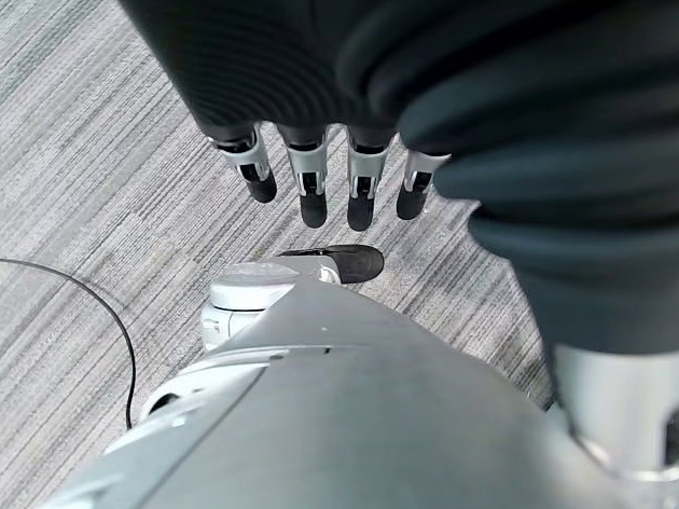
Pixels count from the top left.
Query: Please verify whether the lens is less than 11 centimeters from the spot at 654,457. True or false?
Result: true
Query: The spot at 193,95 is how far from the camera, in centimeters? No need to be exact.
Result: ~8 centimeters
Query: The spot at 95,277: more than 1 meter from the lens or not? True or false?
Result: false
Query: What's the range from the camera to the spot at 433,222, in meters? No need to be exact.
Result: ~0.51 meters
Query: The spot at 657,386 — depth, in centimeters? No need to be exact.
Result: ~6 centimeters
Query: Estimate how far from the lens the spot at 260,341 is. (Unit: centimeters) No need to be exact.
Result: ~13 centimeters
